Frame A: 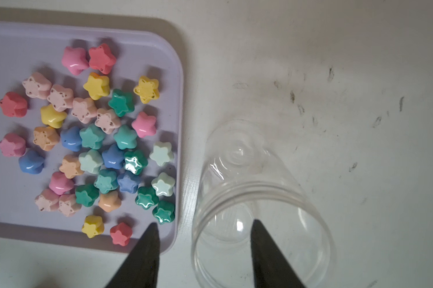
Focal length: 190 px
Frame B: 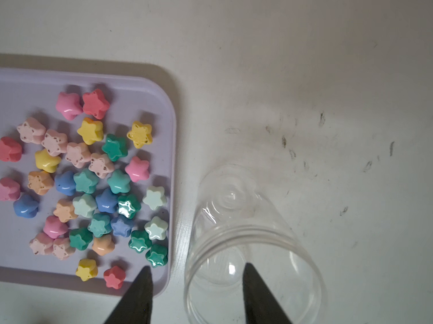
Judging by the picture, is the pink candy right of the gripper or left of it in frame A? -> left
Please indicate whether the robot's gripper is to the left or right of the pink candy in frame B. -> right
